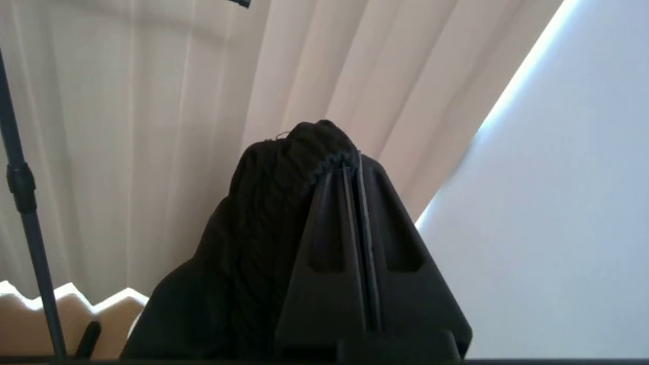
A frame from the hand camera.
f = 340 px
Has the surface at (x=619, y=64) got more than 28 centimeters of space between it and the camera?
yes
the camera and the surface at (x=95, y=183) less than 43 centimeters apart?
no
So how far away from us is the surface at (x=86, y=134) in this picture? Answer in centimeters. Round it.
about 78 centimeters
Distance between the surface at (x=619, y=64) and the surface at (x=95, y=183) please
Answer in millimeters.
about 1217 millimeters
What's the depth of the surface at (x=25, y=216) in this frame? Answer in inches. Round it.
about 23 inches
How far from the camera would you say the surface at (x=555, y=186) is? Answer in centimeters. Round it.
about 72 centimeters
